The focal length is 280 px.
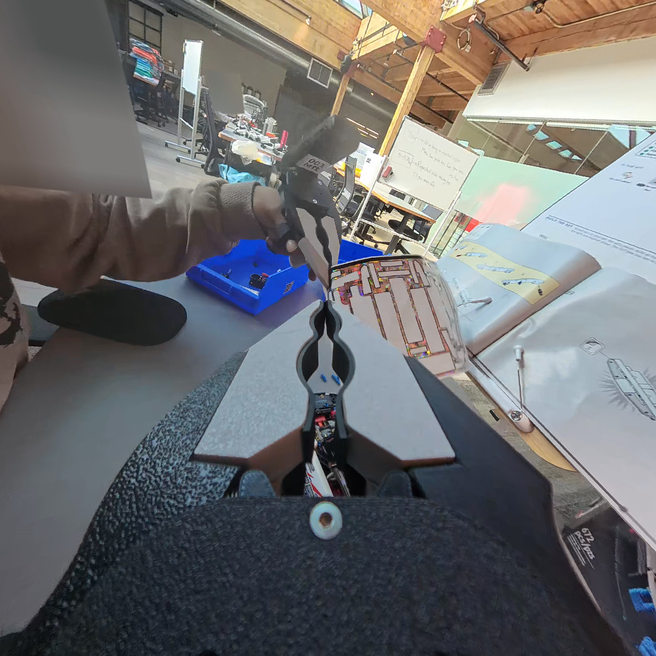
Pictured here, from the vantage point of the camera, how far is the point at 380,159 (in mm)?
4042

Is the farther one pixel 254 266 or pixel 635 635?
pixel 254 266

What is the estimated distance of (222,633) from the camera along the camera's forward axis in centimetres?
3.8

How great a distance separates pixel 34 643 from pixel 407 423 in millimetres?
74

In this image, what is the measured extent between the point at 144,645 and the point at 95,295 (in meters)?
0.548

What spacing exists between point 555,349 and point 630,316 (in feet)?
0.250

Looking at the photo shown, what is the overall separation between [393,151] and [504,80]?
3.813 meters

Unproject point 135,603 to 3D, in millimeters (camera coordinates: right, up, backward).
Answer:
(-28, -40, -40)

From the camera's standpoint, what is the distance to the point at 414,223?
3958 mm

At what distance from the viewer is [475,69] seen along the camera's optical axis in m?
4.869

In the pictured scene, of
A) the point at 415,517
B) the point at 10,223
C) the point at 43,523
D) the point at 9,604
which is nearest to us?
the point at 415,517

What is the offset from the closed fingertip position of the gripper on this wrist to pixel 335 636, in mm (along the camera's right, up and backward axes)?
(1, -57, 115)

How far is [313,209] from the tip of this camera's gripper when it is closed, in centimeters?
25.0

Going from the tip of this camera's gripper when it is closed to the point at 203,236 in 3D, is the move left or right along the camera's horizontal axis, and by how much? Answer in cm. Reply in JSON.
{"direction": "left", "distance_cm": 18.0}

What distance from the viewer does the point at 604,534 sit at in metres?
0.367

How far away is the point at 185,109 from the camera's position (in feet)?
16.128

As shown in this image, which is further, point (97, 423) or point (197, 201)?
point (197, 201)

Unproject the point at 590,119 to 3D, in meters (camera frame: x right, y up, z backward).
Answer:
(3.248, 2.583, -3.409)

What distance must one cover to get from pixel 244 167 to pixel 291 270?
95.03 inches

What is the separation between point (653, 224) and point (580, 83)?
5284 millimetres

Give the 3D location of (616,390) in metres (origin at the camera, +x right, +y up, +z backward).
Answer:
(0.305, -0.066, -0.290)

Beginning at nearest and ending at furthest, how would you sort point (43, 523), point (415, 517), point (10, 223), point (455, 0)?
point (415, 517), point (43, 523), point (10, 223), point (455, 0)

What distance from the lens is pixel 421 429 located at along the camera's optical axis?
7.0 centimetres

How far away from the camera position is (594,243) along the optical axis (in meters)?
0.374

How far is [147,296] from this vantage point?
484mm

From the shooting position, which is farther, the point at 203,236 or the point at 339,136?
the point at 203,236

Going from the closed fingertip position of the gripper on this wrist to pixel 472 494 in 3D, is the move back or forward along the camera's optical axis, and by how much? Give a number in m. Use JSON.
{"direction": "back", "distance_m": 0.095}
